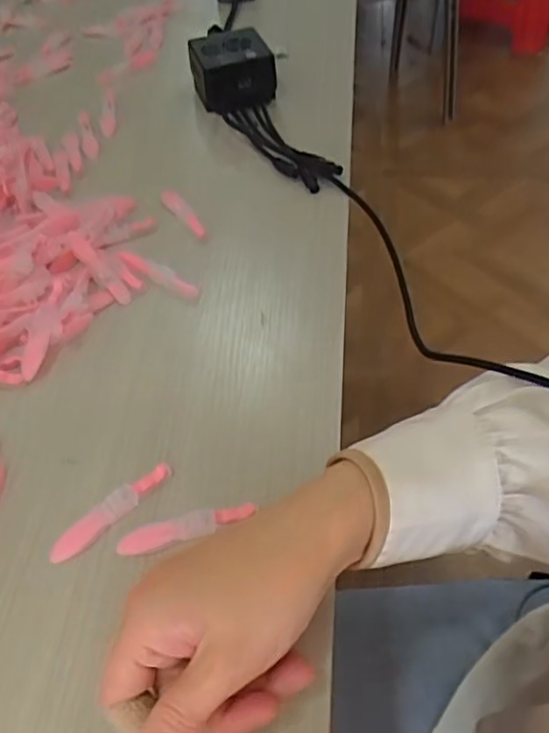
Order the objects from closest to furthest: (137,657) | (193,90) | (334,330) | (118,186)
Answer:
1. (137,657)
2. (334,330)
3. (118,186)
4. (193,90)

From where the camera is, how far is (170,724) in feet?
0.797

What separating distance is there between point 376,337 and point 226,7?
2.350 ft

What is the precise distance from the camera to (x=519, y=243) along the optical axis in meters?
1.557

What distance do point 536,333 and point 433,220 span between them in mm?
450

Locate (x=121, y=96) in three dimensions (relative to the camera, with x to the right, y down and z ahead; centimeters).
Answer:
(-16.8, -29.5, 68.1)

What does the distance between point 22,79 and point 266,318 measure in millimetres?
510

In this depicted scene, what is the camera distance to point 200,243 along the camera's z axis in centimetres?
51.0

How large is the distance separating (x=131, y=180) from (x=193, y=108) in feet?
0.427

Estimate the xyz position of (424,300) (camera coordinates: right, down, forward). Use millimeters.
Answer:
(332, -146, 1393)

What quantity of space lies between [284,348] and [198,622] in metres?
0.223

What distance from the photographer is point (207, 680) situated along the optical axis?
9.49 inches

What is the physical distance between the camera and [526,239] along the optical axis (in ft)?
5.142

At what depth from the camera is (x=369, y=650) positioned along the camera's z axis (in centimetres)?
47.4

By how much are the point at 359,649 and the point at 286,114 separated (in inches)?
19.96

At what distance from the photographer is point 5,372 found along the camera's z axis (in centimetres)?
41.6

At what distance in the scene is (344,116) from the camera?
2.031ft

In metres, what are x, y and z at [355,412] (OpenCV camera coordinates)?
(0.177, 0.101, 1.359)

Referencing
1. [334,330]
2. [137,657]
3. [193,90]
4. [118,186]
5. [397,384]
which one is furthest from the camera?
[397,384]

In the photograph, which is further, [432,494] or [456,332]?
[456,332]

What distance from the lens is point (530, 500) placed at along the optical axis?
0.321 m

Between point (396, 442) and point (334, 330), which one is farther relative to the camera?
point (334, 330)
